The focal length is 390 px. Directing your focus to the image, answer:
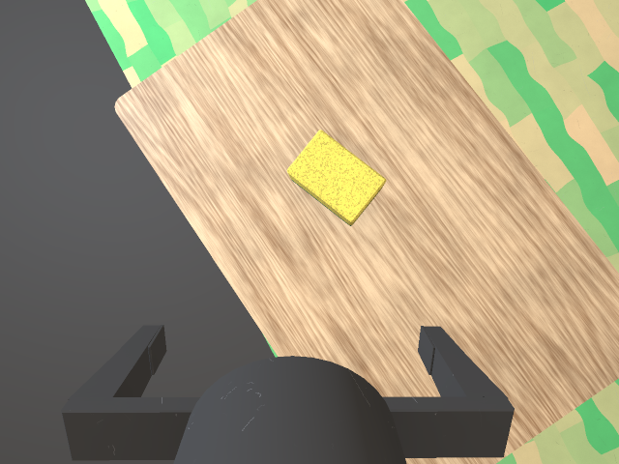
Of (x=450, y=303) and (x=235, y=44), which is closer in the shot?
(x=450, y=303)

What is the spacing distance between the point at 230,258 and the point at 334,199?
138 millimetres

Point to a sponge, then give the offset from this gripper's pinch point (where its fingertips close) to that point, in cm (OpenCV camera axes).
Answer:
(336, 177), offset (3.4, -10.0, 24.4)

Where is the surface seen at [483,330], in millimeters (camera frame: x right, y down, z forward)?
(187, 105, 424)

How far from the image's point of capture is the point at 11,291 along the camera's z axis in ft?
4.286

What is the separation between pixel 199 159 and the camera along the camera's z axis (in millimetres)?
461

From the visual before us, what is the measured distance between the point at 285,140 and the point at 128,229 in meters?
1.021

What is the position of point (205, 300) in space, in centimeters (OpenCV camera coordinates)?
(-33.2, 21.8, 126.2)

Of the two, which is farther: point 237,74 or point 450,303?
point 237,74

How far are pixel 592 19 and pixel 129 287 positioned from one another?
1.301 m

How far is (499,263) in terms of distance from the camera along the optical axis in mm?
429

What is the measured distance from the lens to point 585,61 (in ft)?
1.448

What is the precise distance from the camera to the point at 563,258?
16.73 inches

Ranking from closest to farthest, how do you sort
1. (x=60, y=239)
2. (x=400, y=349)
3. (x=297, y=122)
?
1. (x=400, y=349)
2. (x=297, y=122)
3. (x=60, y=239)

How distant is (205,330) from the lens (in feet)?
4.112

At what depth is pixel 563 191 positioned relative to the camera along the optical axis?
431 millimetres

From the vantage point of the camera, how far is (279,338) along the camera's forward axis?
438mm

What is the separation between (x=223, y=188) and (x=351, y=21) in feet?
0.806
